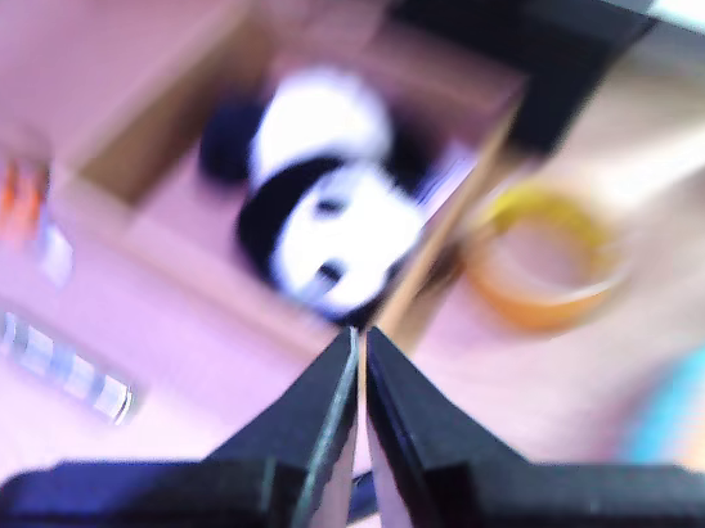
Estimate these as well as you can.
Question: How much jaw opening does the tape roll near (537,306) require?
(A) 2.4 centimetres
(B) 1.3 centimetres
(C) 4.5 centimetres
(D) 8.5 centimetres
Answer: (D)

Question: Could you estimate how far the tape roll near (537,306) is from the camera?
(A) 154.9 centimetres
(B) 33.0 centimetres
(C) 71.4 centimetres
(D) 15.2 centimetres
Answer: (B)

